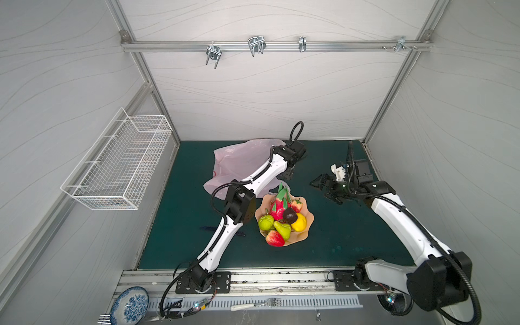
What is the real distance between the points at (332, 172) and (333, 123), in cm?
50.1
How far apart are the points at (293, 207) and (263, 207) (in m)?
0.137
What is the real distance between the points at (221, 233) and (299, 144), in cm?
44.2
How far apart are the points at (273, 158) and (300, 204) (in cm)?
31.5
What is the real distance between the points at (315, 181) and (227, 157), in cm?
51.1
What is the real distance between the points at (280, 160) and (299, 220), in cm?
30.9
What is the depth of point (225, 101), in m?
1.061
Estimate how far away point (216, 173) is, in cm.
107.8
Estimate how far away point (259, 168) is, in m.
0.666
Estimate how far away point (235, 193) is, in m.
0.613
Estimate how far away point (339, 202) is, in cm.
75.0
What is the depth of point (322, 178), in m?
0.727
